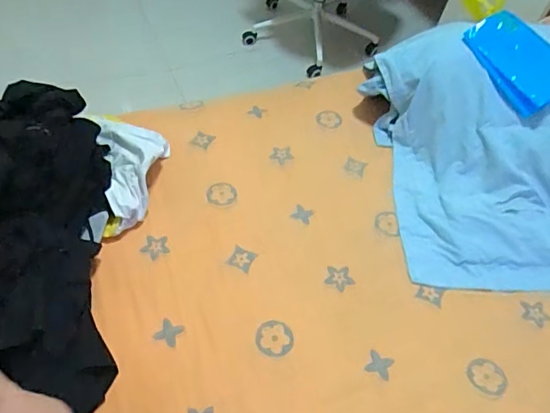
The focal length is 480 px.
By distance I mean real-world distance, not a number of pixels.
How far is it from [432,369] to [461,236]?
10.25 inches

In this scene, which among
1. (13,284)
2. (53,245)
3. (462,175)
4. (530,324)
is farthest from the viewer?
(462,175)

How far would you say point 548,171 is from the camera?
953 mm

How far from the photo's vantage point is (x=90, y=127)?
33.89 inches

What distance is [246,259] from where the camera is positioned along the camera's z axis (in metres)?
0.851

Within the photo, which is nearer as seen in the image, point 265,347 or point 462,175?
point 265,347

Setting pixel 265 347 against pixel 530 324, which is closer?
pixel 265 347

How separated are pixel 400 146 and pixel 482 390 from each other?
18.90 inches

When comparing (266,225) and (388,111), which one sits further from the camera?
(388,111)

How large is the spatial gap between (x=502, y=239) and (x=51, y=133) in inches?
32.71

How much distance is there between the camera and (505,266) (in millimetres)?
909

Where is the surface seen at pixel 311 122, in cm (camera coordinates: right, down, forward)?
(8.1, -18.8, 107.7)

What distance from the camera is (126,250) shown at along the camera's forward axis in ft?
2.671

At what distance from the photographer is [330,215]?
3.046 ft

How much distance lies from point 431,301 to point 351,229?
0.179 metres

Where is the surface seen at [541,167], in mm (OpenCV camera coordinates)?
(499, -76, 955)

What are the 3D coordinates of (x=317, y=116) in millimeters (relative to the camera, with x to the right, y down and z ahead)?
(94, -204, 1088)

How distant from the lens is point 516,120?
959mm

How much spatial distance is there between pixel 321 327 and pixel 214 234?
0.239m

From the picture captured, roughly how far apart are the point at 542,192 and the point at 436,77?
29.2 cm

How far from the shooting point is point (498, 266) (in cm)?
90.8

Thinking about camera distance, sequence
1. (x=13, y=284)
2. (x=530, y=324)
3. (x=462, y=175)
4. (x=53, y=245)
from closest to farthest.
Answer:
(x=13, y=284), (x=53, y=245), (x=530, y=324), (x=462, y=175)

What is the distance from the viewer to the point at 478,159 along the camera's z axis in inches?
38.54
